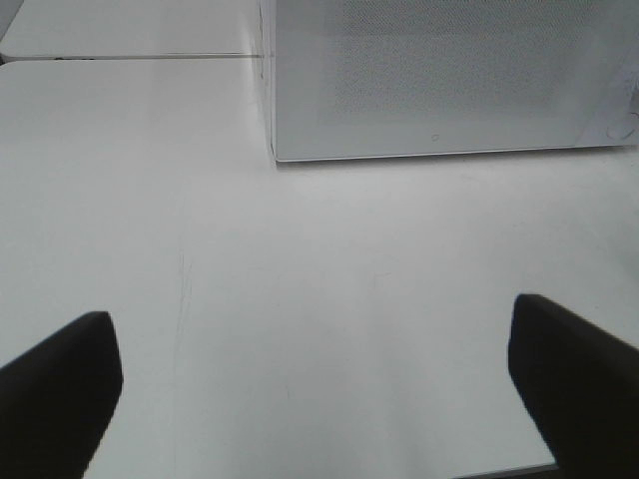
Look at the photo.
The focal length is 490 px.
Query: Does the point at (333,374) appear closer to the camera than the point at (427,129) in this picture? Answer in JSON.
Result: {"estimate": true}
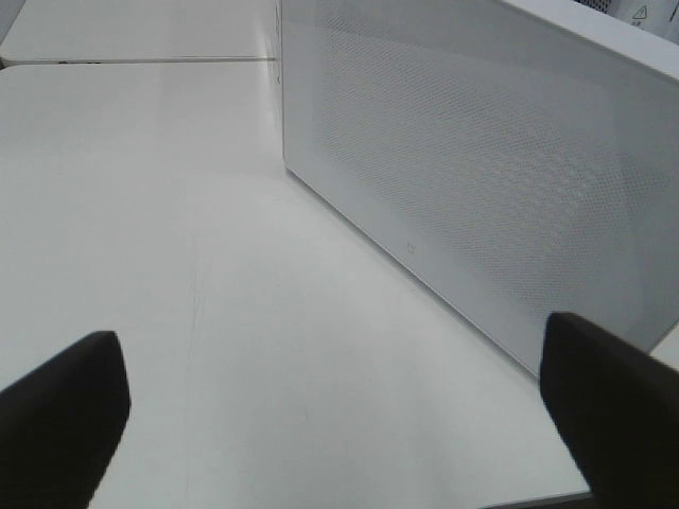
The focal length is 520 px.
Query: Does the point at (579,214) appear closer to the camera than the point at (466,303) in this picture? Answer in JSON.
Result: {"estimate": true}
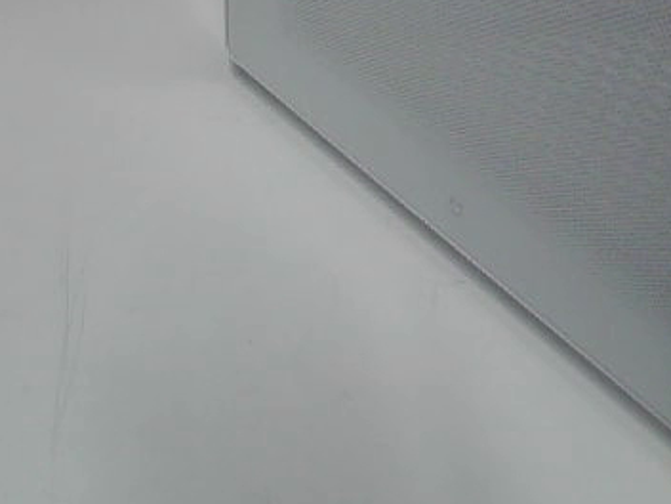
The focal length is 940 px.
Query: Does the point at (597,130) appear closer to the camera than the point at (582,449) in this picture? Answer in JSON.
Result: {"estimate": true}
